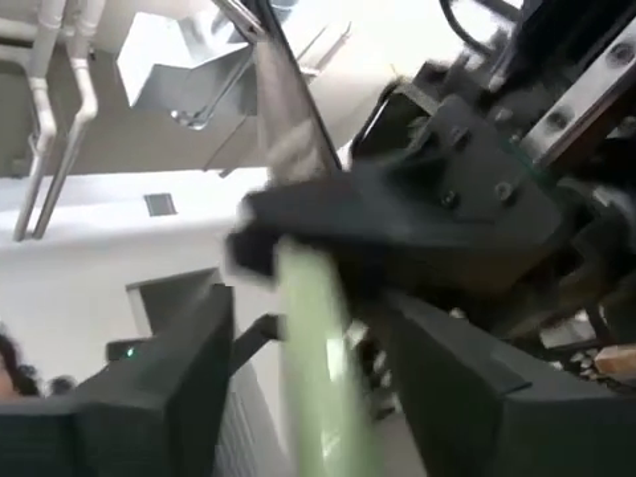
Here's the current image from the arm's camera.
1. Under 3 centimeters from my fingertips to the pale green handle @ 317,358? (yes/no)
Yes
